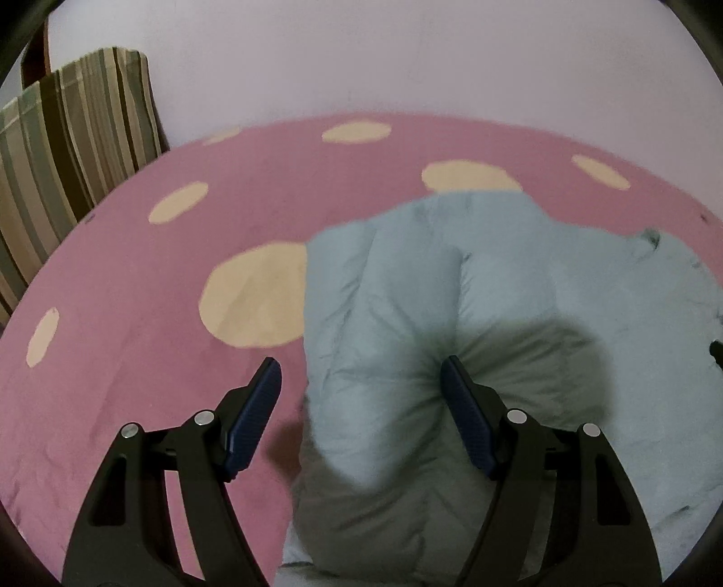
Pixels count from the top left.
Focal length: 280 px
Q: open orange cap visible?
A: no
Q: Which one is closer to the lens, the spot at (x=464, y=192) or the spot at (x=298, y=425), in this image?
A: the spot at (x=298, y=425)
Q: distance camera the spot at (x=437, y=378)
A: 11.8 cm
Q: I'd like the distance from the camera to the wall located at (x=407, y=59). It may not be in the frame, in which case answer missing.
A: 37.8 cm
